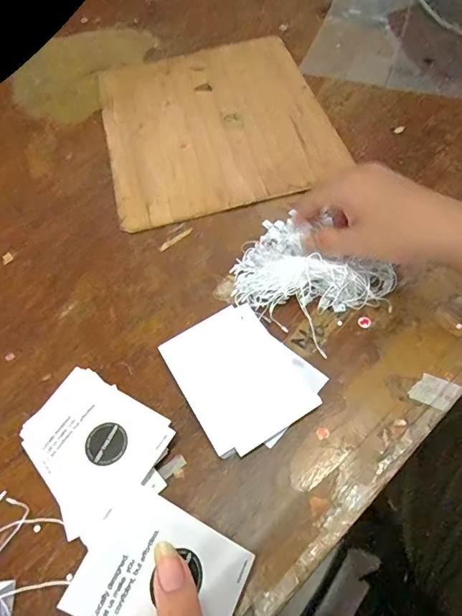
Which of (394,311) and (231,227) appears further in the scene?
(231,227)

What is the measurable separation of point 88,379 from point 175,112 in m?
0.337

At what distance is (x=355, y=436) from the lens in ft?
1.010

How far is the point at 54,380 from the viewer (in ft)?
1.155

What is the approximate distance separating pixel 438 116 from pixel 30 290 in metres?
0.465

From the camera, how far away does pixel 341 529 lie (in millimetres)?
279

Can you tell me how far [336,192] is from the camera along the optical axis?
328 mm

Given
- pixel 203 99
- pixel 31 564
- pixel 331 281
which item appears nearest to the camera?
pixel 31 564

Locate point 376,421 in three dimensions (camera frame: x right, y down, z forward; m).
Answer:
(0.105, 0.082, 0.311)

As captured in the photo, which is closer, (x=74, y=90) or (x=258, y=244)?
(x=258, y=244)

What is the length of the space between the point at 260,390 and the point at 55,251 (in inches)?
9.69

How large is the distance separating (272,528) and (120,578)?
11.1 centimetres

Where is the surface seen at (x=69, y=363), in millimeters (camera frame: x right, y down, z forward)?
(-133, 46, 357)

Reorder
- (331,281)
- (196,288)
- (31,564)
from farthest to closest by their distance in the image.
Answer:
(196,288) > (331,281) > (31,564)

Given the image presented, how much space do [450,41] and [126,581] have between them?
2.190 feet

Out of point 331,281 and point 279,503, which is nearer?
point 279,503

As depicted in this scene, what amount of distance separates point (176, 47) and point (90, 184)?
26.9 centimetres

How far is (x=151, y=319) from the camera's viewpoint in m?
0.375

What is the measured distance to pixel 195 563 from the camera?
0.230 metres

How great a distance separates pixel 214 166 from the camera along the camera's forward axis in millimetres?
455

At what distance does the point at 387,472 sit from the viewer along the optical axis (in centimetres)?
29.4

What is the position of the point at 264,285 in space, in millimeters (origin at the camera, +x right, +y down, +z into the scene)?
(28, -19, 361)

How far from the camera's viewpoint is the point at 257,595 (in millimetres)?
264
